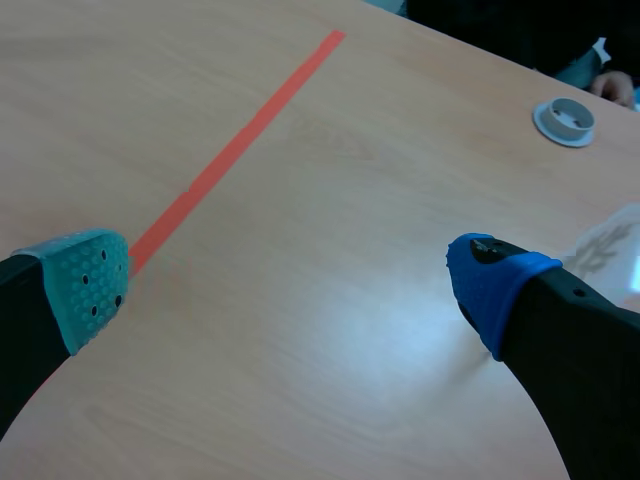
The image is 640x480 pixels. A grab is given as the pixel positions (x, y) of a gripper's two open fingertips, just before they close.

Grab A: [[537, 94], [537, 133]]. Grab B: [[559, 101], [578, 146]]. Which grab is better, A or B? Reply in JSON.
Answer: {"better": "B", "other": "slips"}

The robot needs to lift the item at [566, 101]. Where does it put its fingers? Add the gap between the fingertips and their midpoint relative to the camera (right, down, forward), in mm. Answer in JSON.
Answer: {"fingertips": [[531, 102], [592, 141]], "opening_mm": 90, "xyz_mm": [307, -153, 506]}

